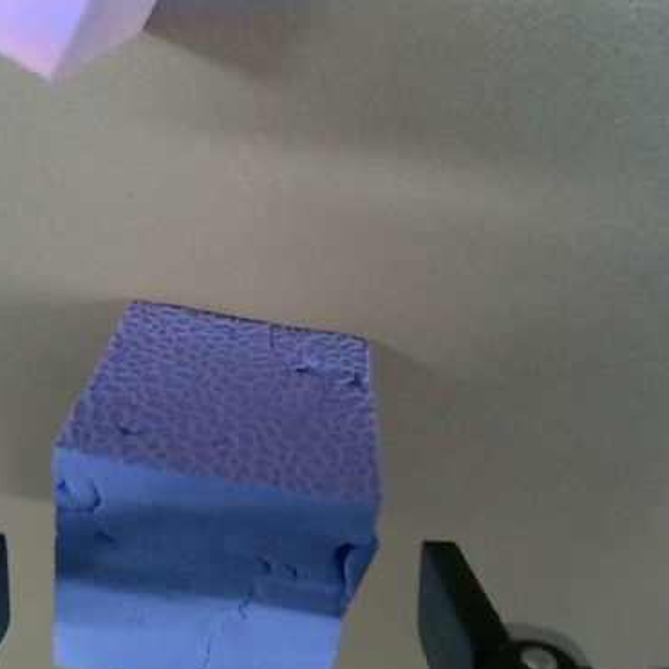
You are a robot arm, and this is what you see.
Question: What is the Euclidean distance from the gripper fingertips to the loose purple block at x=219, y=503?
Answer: Something like 4.4 cm.

